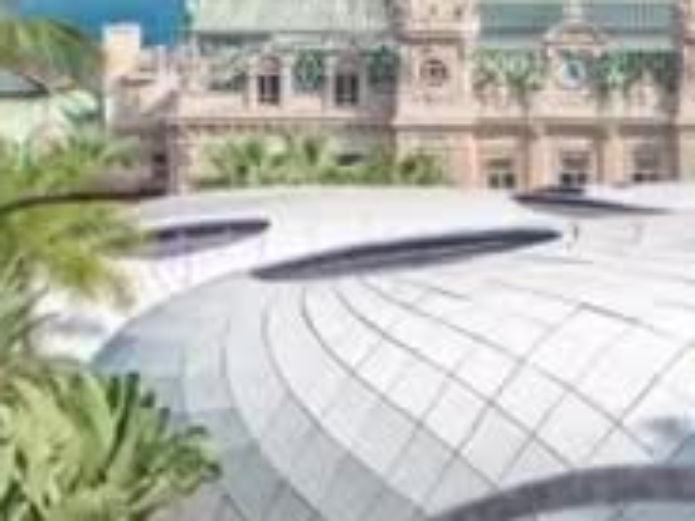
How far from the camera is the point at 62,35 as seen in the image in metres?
77.6

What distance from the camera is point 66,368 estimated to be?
68.1 metres

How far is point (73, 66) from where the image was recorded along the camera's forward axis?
256ft

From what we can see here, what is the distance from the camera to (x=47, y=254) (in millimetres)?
75832

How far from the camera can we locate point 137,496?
190ft

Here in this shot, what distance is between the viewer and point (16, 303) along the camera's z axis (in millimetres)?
67572

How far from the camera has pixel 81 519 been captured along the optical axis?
54226mm
